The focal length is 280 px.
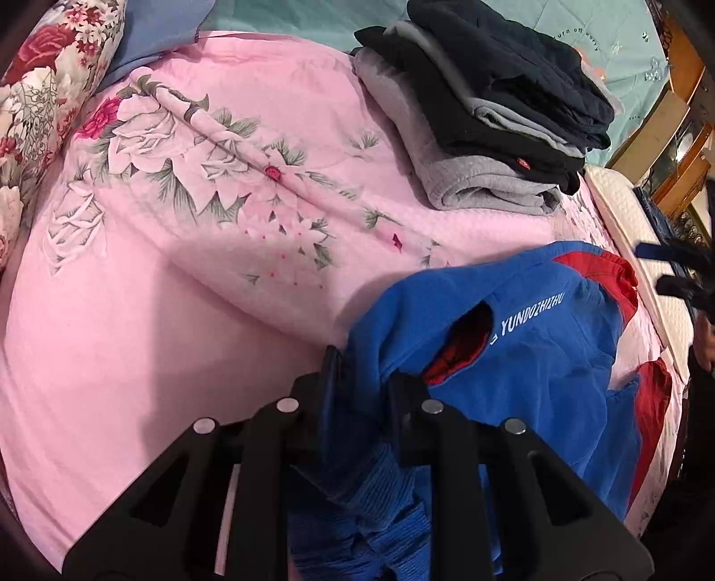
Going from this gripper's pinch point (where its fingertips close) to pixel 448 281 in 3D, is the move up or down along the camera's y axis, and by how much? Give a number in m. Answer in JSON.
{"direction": "up", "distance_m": 0.036}

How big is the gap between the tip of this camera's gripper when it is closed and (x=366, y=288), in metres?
0.042

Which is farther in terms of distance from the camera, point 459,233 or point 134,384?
point 459,233

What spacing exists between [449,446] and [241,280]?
4.72 inches

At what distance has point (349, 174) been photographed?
19.0cm

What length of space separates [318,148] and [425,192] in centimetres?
9.2

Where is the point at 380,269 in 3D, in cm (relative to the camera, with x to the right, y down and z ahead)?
(1.5, -0.9, 16.5)

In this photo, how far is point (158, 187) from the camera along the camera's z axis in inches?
5.25

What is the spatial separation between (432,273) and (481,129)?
117 mm

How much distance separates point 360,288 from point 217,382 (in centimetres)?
9.2

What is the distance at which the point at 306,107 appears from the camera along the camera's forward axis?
0.207m

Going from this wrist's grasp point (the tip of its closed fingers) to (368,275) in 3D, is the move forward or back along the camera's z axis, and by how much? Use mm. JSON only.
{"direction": "forward", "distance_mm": 29}

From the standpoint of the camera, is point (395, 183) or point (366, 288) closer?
point (366, 288)

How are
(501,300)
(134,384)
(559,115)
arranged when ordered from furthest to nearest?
1. (559,115)
2. (501,300)
3. (134,384)

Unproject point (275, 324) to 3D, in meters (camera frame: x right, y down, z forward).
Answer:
(-0.040, 0.019, 0.130)

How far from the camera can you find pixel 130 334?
10.0 centimetres

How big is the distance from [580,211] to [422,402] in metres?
0.551

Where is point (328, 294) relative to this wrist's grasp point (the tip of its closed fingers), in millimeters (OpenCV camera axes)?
(-15, -30, 16)

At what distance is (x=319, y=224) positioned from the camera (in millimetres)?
163

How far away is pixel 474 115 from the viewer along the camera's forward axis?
0.147 metres

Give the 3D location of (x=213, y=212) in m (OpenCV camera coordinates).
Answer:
(-0.085, -0.043, 0.142)

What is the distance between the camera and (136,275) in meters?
0.111

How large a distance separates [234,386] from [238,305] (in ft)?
0.131

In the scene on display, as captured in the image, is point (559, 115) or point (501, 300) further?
point (559, 115)

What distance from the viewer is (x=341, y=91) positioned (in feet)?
0.751

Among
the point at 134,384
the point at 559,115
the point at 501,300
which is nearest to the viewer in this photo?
the point at 134,384

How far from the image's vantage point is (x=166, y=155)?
143 mm
